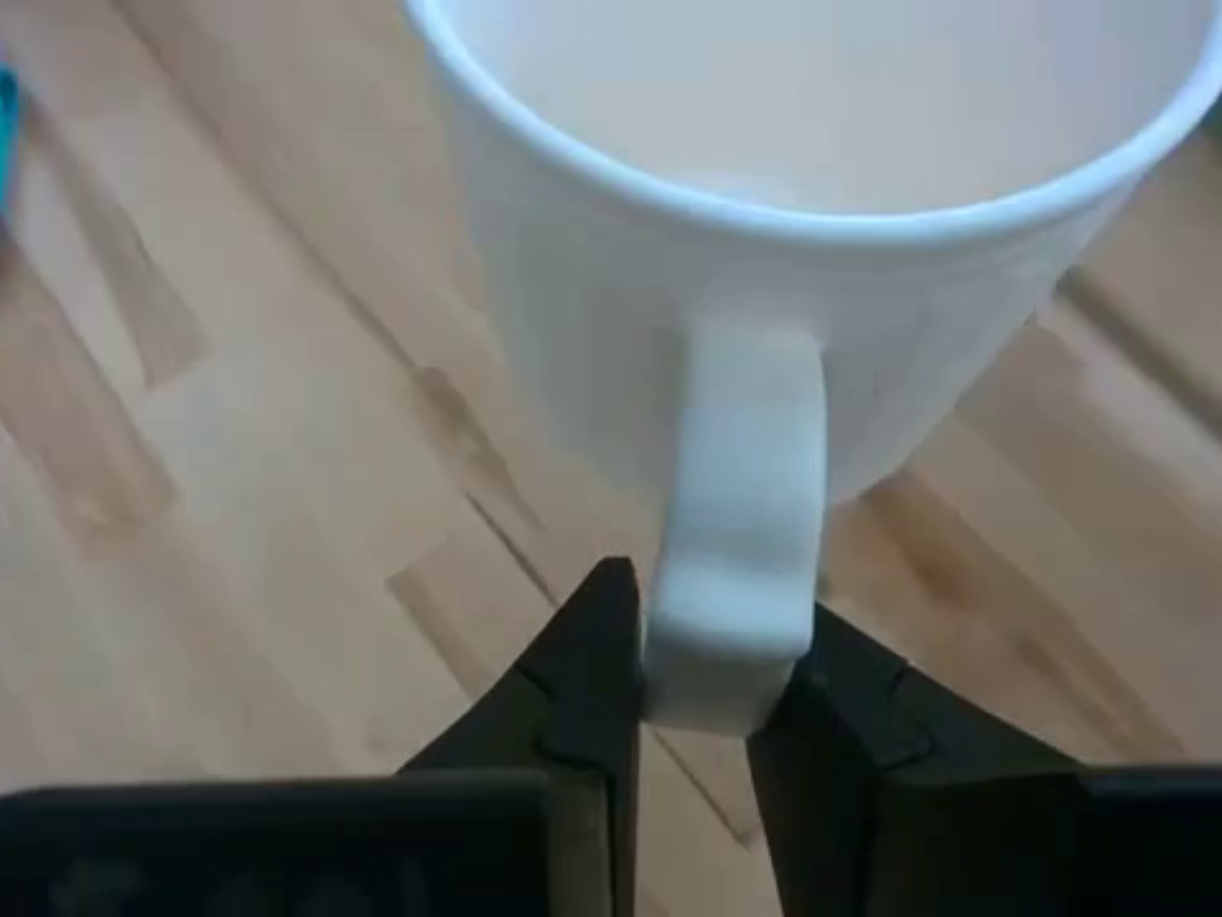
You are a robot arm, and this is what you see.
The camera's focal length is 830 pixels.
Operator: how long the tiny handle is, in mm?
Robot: 40 millimetres.
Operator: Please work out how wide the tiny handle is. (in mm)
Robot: 14 millimetres.
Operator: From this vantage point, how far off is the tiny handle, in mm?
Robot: 74 millimetres.
